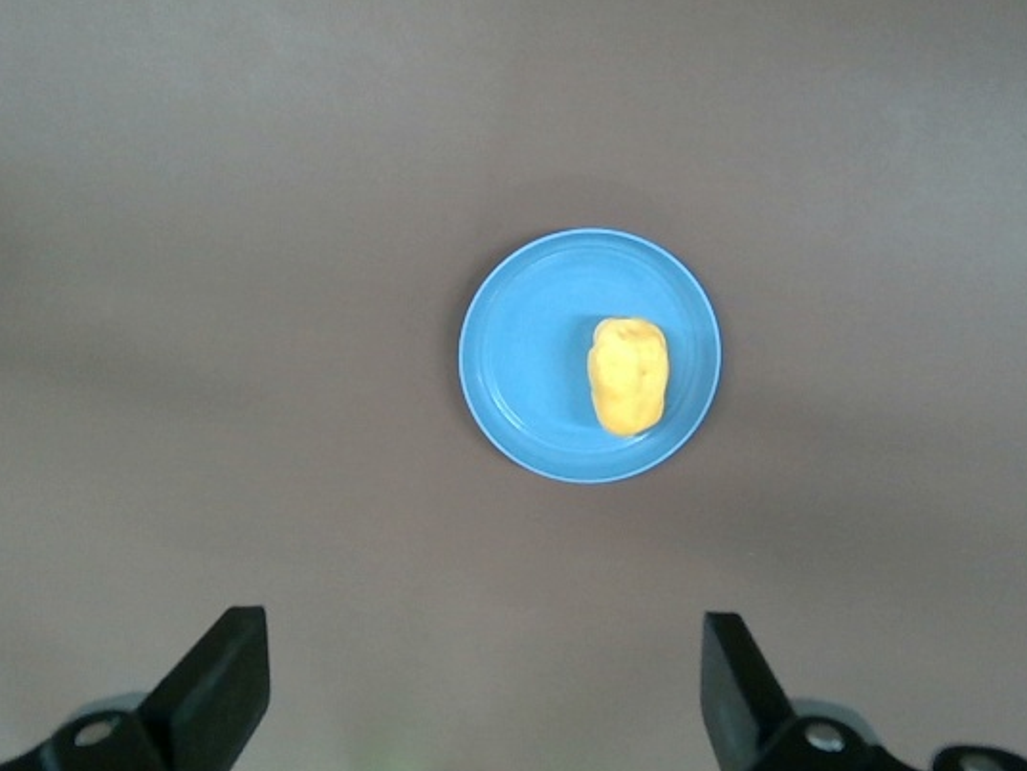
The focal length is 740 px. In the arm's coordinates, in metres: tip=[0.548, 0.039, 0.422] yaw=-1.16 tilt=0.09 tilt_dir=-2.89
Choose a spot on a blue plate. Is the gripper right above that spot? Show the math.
Blue plate: at (538, 308)
Where the gripper would land: (528, 325)
Offset right in the picture ≈ 0.008 m
Offset up in the picture ≈ 0.013 m
Picture right, in the arm's axes = (cos(yaw), sin(yaw)) = (cos(-1.16), sin(-1.16)) = (0.399, -0.917)
Picture up, in the arm's axes = (-sin(yaw), cos(yaw)) = (0.917, 0.399)
Move = offset right · picture right + offset up · picture up = 0.008 · (0.399, -0.917) + 0.013 · (0.917, 0.399) = (0.015, -0.002) m
Target = tip + move = (0.548, 0.039) + (0.015, -0.002) = (0.563, 0.037) m
Length of the move = √(0.015² + (-0.002)²) = 0.015 m
Lined up (within 0.02 m)? 0.015 < 0.02, so yes
